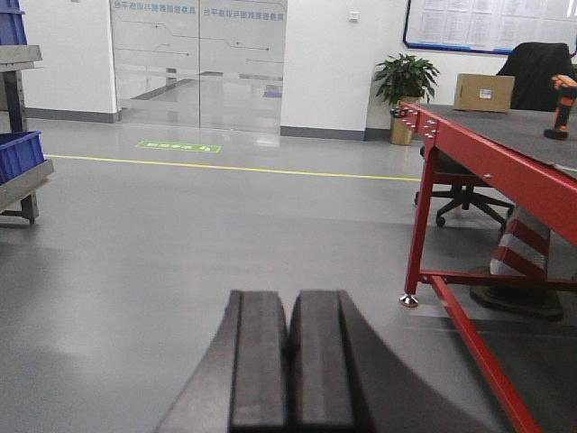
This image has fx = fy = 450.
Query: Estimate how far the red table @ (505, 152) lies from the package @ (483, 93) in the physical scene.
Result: It's about 0.86 meters.
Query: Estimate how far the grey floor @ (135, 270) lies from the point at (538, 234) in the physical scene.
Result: It's about 1.71 meters.
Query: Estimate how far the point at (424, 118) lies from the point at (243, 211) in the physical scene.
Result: It's about 1.28 meters.
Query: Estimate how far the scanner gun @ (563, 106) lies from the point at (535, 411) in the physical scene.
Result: It's about 0.91 meters.
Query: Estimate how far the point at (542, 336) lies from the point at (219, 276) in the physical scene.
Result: It's about 1.30 meters.
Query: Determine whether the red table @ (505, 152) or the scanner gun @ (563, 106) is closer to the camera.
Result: That's the red table.
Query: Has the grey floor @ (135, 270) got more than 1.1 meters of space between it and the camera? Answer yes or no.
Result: Yes
